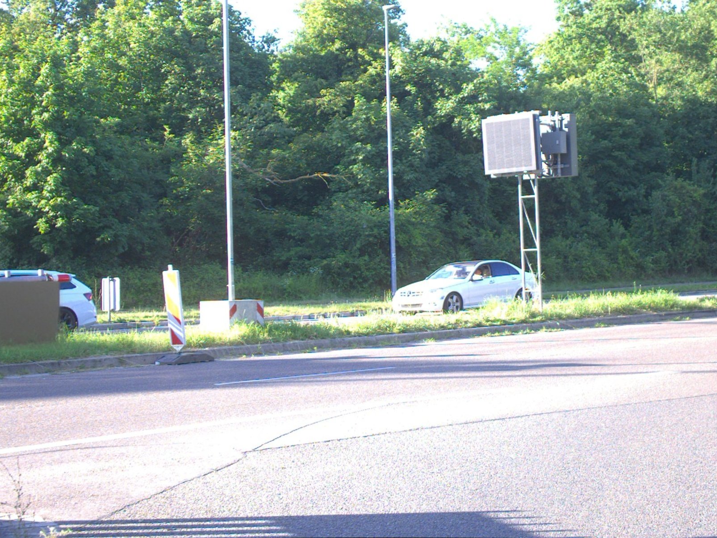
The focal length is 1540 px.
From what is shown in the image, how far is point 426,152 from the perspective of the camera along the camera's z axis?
57.9 m

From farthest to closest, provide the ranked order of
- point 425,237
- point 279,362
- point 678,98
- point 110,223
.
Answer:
point 678,98 > point 425,237 > point 110,223 > point 279,362

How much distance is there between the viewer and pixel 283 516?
868 cm

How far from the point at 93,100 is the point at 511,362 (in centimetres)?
3164

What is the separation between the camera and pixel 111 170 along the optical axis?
1957 inches

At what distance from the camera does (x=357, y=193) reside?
56.6 m

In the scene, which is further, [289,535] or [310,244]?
[310,244]

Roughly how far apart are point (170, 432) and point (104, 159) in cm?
3746

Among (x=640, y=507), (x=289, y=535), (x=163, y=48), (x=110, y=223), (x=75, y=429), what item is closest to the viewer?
(x=289, y=535)

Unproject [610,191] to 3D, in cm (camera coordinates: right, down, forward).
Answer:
(1100, -337, 6702)

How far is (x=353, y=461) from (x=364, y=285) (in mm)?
43048

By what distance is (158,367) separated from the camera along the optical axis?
2061 centimetres

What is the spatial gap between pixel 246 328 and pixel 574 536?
15724 mm

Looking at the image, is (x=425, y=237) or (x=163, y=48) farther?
(x=163, y=48)

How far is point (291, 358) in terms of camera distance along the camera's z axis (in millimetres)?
21573

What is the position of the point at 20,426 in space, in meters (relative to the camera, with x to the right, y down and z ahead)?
(-3.01, 1.39, 13.72)

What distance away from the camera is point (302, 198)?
218ft

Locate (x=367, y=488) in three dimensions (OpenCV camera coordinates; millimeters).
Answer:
(58, 1378, 9713)

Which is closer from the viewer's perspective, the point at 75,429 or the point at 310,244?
the point at 75,429

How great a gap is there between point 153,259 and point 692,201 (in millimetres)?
23906

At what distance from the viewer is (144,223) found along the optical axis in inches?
2040

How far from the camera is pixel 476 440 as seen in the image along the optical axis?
11965 mm

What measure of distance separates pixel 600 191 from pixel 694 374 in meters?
48.0
